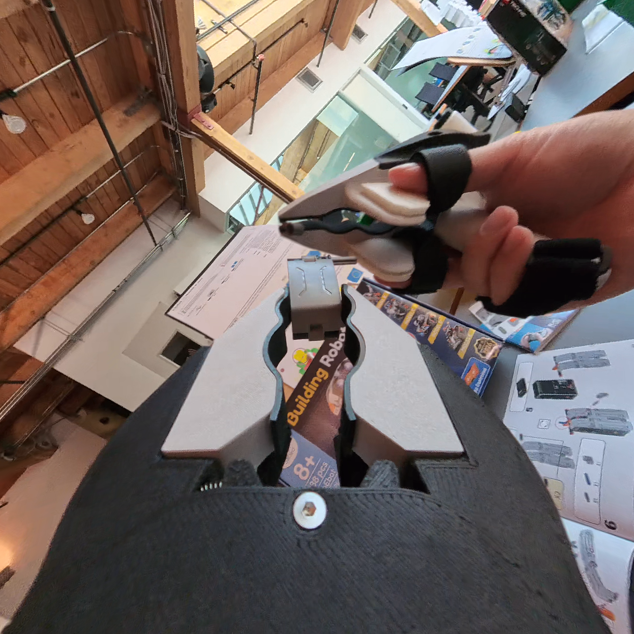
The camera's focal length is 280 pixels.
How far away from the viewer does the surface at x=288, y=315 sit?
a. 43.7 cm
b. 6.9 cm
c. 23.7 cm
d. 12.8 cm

d

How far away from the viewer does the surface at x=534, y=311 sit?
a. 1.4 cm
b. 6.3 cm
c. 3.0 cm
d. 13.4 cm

d

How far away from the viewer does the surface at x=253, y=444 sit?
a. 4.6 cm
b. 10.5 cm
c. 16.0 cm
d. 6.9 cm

d

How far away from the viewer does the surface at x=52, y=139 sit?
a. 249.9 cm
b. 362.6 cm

a

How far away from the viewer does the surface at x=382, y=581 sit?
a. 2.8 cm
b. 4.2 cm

b

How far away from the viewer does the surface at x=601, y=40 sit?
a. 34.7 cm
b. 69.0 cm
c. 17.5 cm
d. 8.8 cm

b

